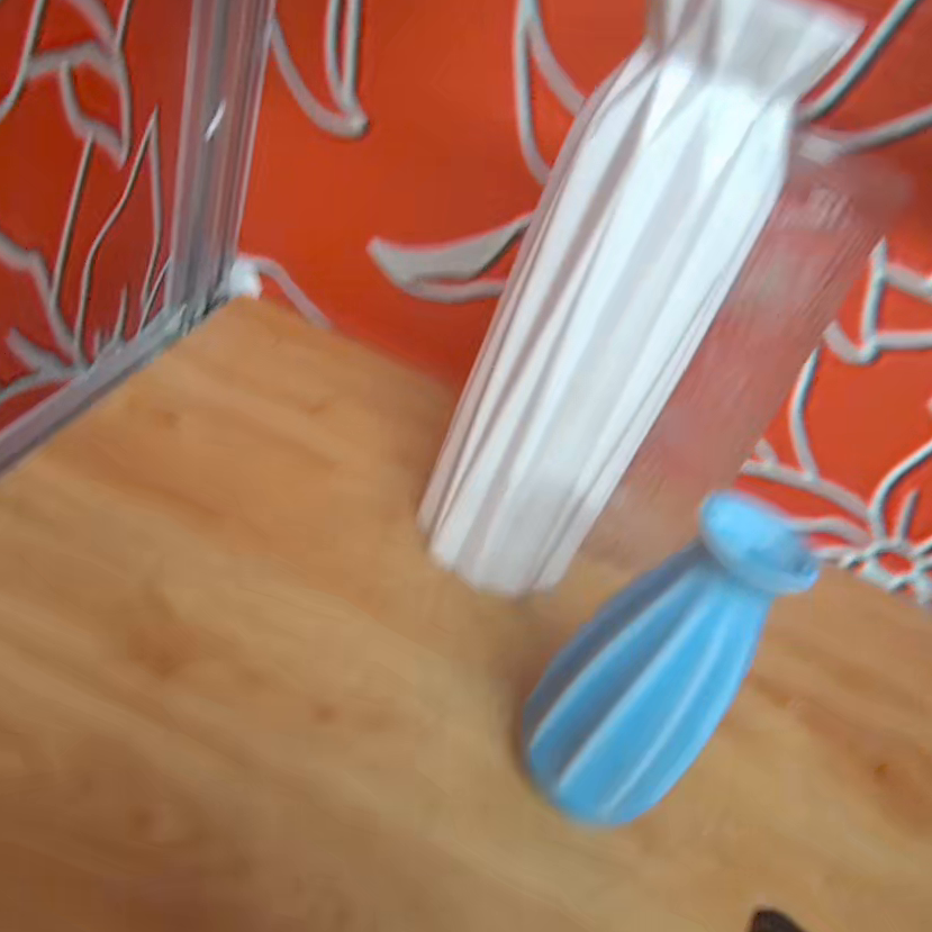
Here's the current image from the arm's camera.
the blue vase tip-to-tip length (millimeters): 124
